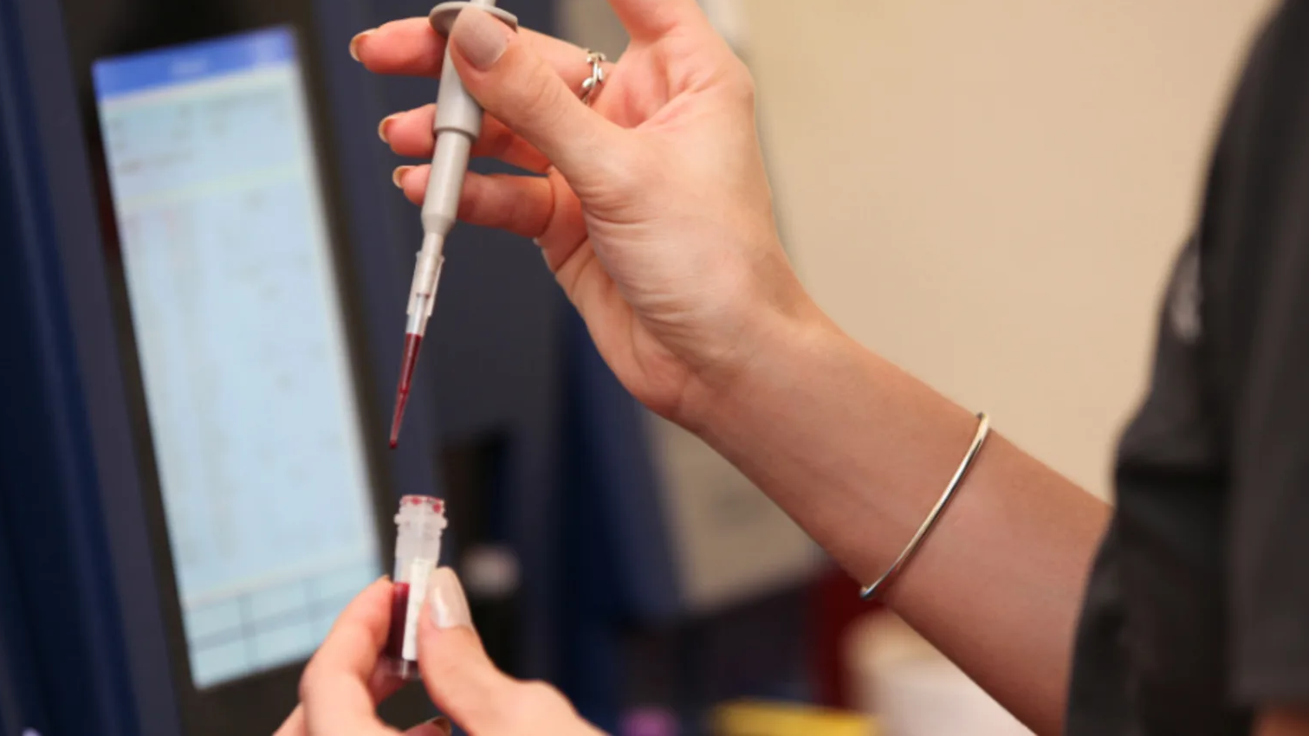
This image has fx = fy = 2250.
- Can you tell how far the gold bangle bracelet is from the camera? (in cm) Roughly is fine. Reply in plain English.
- The estimated depth of the gold bangle bracelet from the camera is 60 cm.
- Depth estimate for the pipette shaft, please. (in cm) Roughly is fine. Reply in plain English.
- The pipette shaft has a depth from the camera of 58 cm.
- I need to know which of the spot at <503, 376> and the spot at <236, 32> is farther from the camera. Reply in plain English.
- When the spot at <503, 376> and the spot at <236, 32> are compared by camera distance, the farther is the spot at <503, 376>.
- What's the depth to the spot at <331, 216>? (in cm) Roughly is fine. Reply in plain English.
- Measured from the camera, the spot at <331, 216> is 62 cm away.
